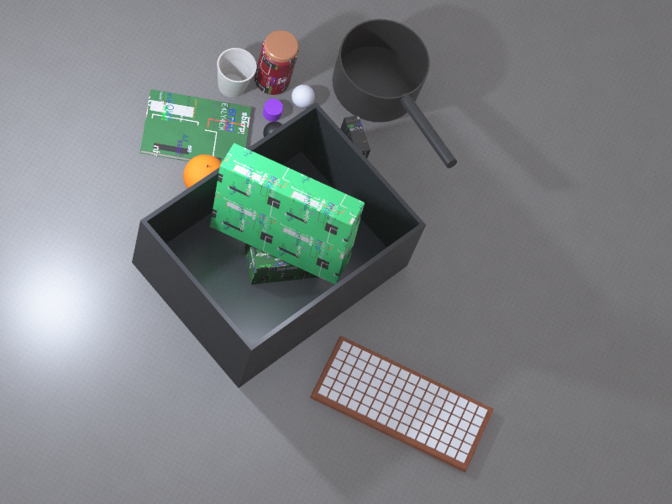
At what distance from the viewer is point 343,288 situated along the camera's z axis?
12.692ft

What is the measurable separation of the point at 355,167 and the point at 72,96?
21.52 inches

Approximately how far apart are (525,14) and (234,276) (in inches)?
32.38

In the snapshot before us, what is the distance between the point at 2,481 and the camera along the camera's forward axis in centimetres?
377.1

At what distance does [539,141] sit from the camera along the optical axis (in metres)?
4.23

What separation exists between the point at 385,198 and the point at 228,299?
13.04 inches

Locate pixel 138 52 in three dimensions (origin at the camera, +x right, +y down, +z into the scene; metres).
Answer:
(-0.368, -0.371, 4.171)

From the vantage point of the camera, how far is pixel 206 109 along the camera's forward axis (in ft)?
13.54

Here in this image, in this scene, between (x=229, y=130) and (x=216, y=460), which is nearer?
(x=216, y=460)

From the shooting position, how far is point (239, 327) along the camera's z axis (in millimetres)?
3962

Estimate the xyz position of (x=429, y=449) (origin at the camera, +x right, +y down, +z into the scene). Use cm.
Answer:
(16.3, 34.5, 391.0)

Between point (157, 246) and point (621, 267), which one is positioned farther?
point (621, 267)

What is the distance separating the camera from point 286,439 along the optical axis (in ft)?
12.76

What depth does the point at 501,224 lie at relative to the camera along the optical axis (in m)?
4.14

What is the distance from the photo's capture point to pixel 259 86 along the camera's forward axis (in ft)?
13.67

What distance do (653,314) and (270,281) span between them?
0.71m

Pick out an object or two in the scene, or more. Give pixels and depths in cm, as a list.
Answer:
- keyboard (401, 403): 393.6 cm
- jar (276, 62): 407.5 cm
